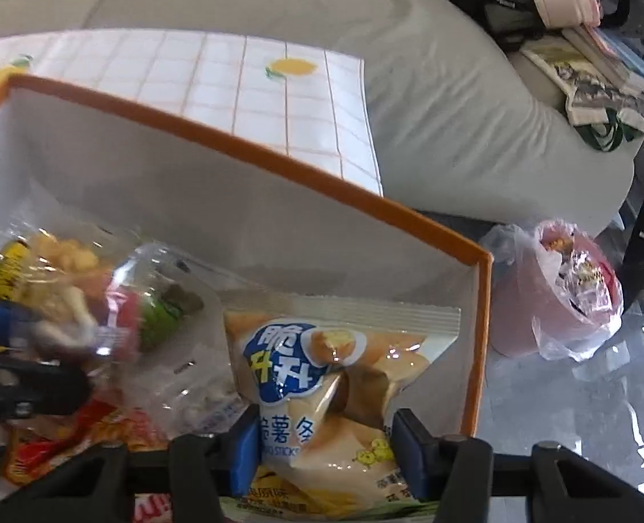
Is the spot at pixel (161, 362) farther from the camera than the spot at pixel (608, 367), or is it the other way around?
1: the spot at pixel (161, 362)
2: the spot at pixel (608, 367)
2
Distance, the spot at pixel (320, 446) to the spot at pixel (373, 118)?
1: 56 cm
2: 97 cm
1
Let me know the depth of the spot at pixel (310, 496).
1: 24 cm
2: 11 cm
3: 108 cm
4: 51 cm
2
